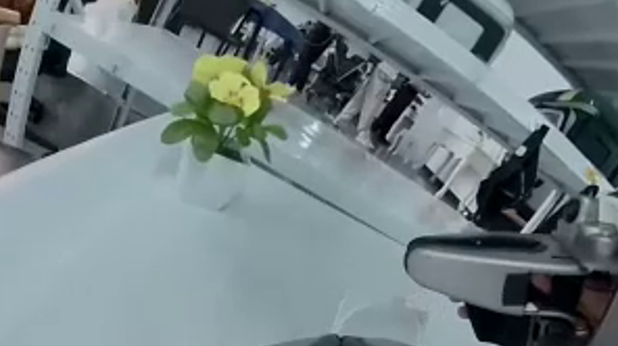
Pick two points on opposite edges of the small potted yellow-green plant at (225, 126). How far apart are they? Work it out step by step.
Physical size ≈ 14.1 cm
Edges: (196, 183), (260, 61)
Apparent size = √((260 - 196)² + (183 - 61)²) = 138 px
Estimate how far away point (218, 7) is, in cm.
165.4
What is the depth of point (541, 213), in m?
1.435
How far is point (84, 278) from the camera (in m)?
0.175
